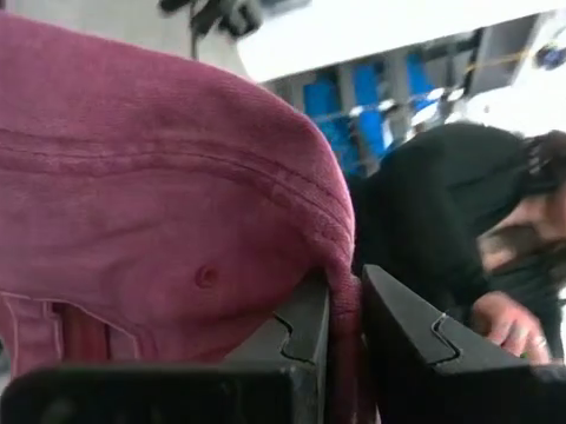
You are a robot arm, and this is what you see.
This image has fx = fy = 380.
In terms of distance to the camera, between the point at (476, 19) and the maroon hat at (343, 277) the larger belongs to the point at (476, 19).
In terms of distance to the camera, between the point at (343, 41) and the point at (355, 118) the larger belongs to the point at (355, 118).
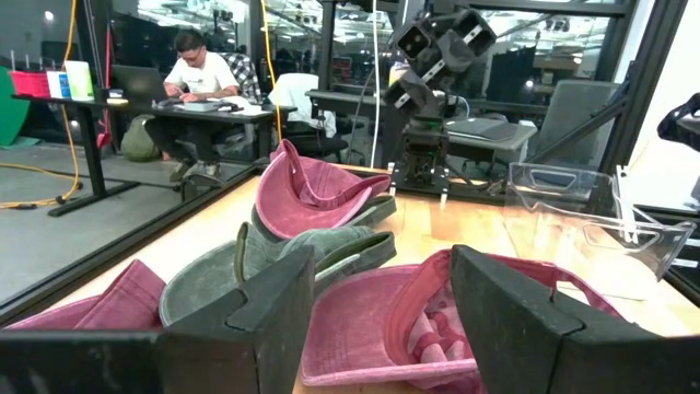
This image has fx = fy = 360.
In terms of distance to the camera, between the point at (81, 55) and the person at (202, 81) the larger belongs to the point at (81, 55).
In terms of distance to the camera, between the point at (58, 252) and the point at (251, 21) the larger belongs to the point at (251, 21).
